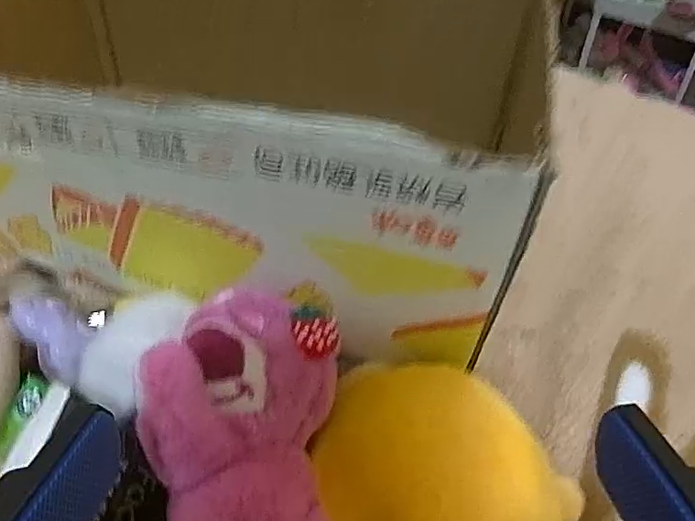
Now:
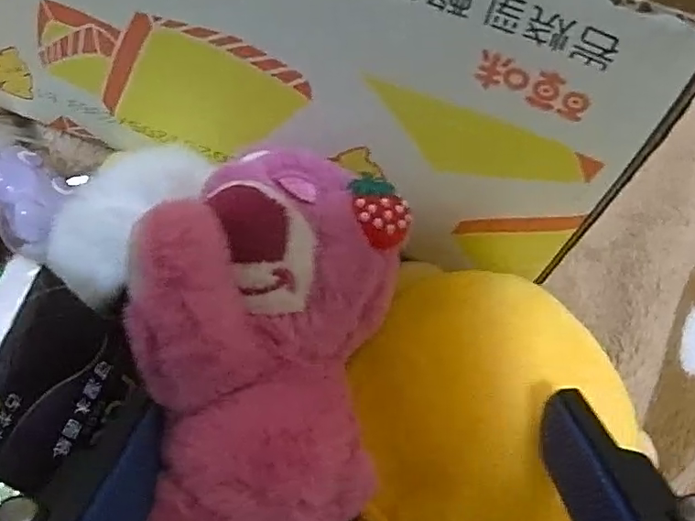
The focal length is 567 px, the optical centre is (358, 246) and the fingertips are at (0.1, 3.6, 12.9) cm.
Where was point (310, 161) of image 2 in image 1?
[261, 300]
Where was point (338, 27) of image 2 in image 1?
[269, 203]
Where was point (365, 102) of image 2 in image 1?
[302, 251]
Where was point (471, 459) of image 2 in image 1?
[415, 511]
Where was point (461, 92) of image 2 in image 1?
[366, 239]
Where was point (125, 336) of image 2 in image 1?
[137, 438]
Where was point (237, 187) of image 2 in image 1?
[204, 328]
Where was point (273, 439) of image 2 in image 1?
[246, 502]
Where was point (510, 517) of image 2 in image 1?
out of view
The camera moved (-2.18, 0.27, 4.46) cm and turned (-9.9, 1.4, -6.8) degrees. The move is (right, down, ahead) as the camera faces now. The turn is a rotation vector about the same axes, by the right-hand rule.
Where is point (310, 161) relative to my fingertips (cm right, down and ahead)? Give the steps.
In image 1: (261, 300)
Lens distortion: small
With the camera's turn undone = (261, 300) rotated by (9.9, -1.4, 6.8) degrees = (247, 189)
Disparity in x = 247 - 310 = -63 px
Pixels from centre = 247 - 358 = -111 px
Depth = (focal length · move right - pixels from centre · move ahead) / disparity = (567 · (-2.18) - (-111) · 4.46) / (-63) = (-1236.06 - (-495.06)) / (-63) = -741 / (-63) = 11.8 cm
Right of the camera = (x - centre x) · depth / focal length = (310 - 358) · 11.8 / 567 = -1.0 cm
Down from the camera = (y - centre y) · depth / focal length = (161 - 246) · 11.8 / 567 = -1.8 cm
From the fingertips = (right, down, depth) - fingertips = (-1.0, -1.8, 11.8) - (0.1, 3.6, 12.9) = (-1.1, -5.4, -1.1) cm
Would the fingertips close on that exact spot? no
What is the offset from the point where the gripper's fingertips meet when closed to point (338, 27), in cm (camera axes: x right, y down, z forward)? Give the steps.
In image 1: (269, 203)
Lens distortion: small
With the camera's turn undone = (269, 203) rotated by (9.9, -1.4, 6.8) degrees = (264, 90)
Disparity in x = 264 - 338 = -74 px
Pixels from centre = 264 - 358 = -94 px
Depth = (focal length · move right - pixels from centre · move ahead) / disparity = (567 · (-2.18) - (-94) · 4.46) / (-74) = (-1236.06 - (-419.24)) / (-74) = -816.82 / (-74) = 11.0 cm
Right of the camera ≈ -0.4 cm
Down from the camera ≈ -4.5 cm
From the fingertips = (right, down, depth) - fingertips = (-0.4, -4.5, 11.0) - (0.1, 3.6, 12.9) = (-0.5, -8.1, -1.9) cm
Would the fingertips close on that exact spot? no
